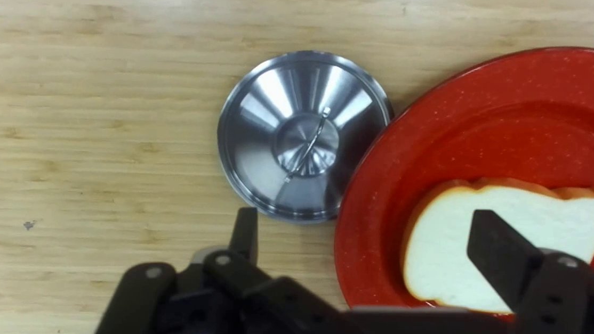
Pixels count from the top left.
Quick one: depth of the red plate at (366, 220) (centimetres)? Number only.

28.1

Can you tell how far the surface at (207, 6) is from the camera (centimetres)? Number only.

23.7

which is deeper the surface at (194, 326) or the bench at (85, 140)

bench at (85, 140)

What's the depth to the surface at (355, 125) (centimetres)? Number only.

26.6

